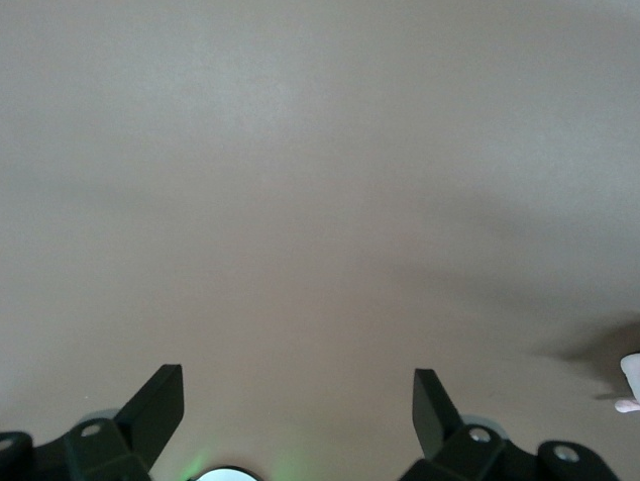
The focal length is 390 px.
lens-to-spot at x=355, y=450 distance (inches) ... 26
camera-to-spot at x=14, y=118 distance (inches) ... 23
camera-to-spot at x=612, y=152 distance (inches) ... 20
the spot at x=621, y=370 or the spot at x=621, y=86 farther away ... spot at x=621, y=370
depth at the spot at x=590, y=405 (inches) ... 24
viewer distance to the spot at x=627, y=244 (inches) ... 21
